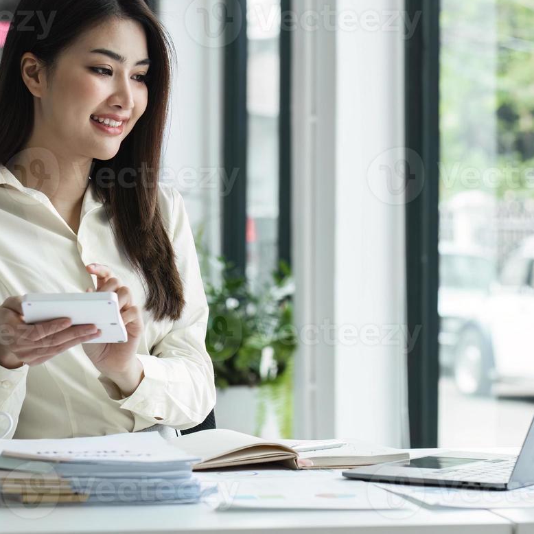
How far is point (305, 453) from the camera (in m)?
1.435
